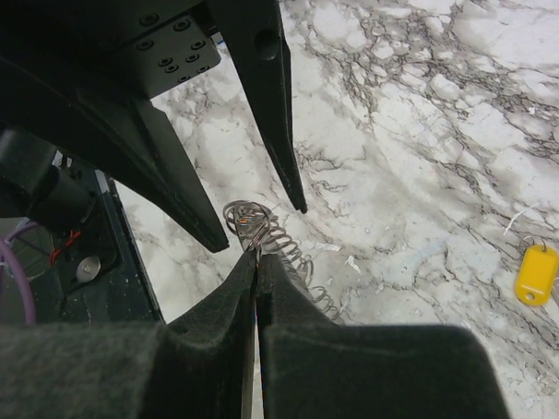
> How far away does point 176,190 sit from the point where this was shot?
5.4 in
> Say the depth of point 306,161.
15.1 in
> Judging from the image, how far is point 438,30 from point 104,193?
17.5 in
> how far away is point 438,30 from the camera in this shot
16.6 in
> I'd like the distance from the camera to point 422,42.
16.5 in
